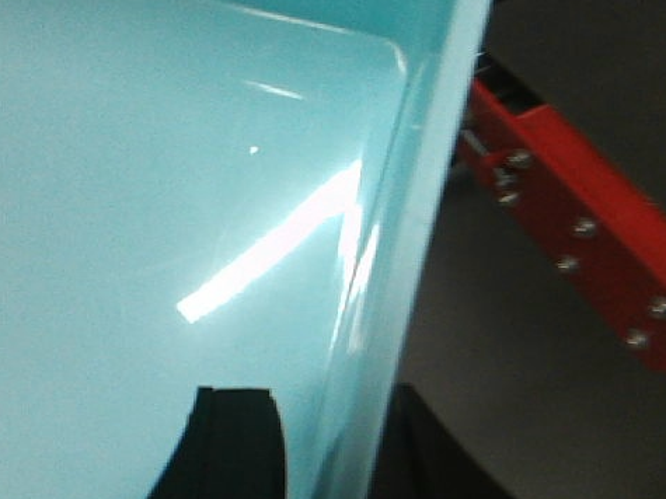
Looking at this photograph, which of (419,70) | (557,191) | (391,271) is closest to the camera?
(391,271)

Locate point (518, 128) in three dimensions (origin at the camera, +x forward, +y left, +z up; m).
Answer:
(0.540, -0.141, 0.093)

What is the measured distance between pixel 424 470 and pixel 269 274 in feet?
0.33

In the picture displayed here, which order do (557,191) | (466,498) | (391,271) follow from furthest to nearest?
(557,191), (391,271), (466,498)

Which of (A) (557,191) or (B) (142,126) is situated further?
(A) (557,191)

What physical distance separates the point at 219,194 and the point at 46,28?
0.239 feet

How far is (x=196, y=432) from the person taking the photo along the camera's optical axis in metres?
0.09

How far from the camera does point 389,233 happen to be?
125mm

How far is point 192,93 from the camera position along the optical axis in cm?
19.6

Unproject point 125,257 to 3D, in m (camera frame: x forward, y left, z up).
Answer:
(0.180, 0.055, -0.002)

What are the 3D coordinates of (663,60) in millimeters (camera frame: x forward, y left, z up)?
(588, -270, 155)

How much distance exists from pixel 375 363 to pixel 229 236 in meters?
0.09

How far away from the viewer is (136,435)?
169 millimetres

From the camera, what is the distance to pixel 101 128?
191 millimetres

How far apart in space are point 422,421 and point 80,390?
10.5 centimetres

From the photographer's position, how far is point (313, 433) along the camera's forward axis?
162mm

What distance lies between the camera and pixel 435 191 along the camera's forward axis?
11.3 centimetres

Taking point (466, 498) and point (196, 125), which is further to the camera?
point (196, 125)

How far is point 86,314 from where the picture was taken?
17.6cm

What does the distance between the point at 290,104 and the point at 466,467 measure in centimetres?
13.2

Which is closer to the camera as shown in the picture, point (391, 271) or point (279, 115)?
point (391, 271)

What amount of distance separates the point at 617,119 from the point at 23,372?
19.84 inches

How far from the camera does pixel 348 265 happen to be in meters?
0.18
